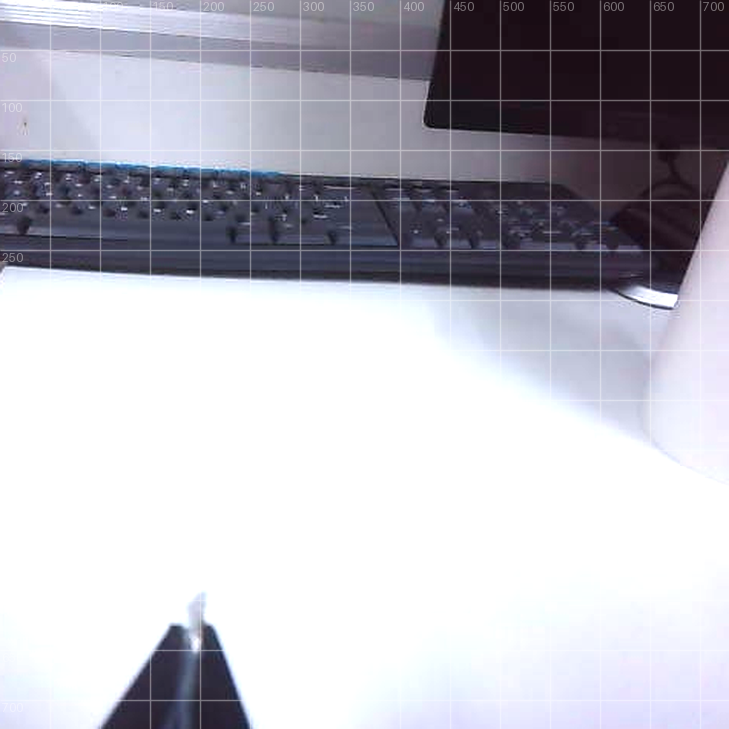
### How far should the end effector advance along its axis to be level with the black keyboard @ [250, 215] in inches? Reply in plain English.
Approx. 13.5 in.

